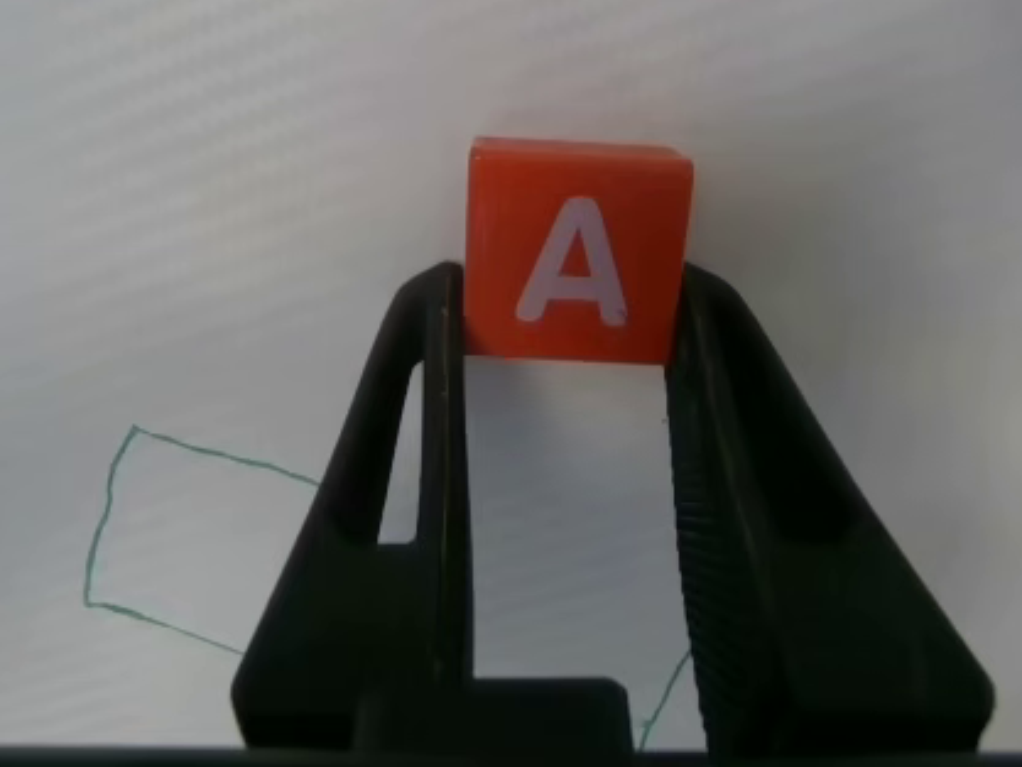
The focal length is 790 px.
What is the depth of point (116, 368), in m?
0.124
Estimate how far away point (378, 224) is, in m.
0.115
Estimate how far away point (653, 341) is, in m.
0.107
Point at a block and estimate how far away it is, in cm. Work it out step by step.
Pixel: (579, 204)
Edge pixels: (571, 360), (582, 142)
Apparent size = √((582 − 571)² + (360 − 142)²) = 218 px
Actual size ≈ 2.9 cm
Distance = focal length × actual size ÷ apparent size = 790 × 2.9 ÷ 218 = 10.5 cm
